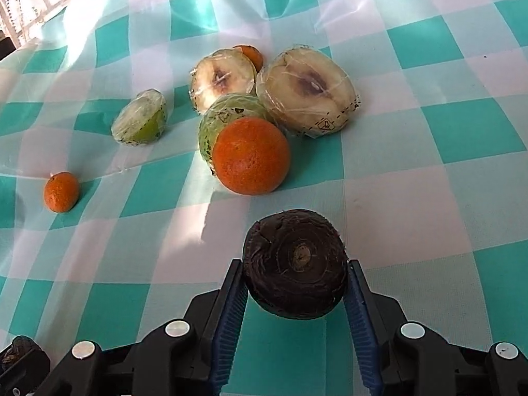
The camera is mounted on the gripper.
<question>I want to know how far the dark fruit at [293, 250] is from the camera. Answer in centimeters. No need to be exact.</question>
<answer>11 centimeters</answer>
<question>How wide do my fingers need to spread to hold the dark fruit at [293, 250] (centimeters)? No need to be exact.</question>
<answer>4 centimeters</answer>
